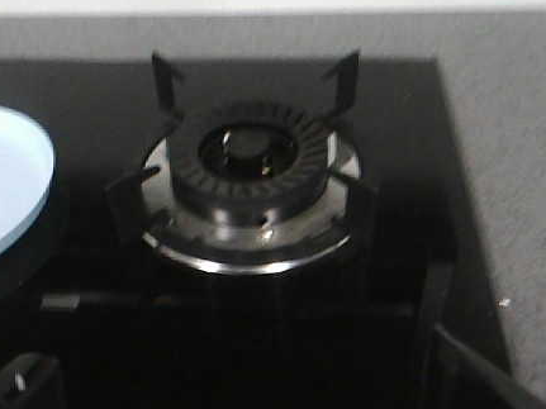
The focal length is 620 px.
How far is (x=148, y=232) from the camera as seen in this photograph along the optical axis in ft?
1.314

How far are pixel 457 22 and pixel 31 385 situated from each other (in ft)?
2.030

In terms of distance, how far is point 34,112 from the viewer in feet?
1.712

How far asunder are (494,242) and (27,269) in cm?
30.0

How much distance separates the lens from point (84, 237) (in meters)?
0.411

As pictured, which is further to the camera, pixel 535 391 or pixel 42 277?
pixel 42 277

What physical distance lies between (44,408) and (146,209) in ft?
1.097

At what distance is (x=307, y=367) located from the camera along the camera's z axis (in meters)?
0.338

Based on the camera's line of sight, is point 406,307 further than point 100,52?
No

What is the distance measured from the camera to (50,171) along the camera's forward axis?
42.3 centimetres

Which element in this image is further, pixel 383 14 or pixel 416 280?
pixel 383 14

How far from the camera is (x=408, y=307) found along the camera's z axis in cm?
36.8

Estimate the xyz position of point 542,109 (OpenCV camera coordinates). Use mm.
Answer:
(213, -75, 519)

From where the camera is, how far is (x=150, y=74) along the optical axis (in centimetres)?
56.6

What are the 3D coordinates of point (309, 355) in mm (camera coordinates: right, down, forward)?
(20, 83, 344)

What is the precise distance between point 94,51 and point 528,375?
0.471 meters

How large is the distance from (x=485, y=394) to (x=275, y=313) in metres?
0.283

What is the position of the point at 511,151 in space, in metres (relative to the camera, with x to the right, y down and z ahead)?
(0.175, -0.039, 0.481)

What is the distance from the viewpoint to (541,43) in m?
0.594

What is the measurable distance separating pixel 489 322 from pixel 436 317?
2.9 centimetres

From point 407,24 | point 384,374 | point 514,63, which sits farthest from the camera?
point 407,24

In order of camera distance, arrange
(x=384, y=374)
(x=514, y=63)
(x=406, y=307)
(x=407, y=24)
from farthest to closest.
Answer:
(x=407, y=24) > (x=514, y=63) > (x=406, y=307) > (x=384, y=374)

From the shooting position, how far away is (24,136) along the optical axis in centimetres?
46.0
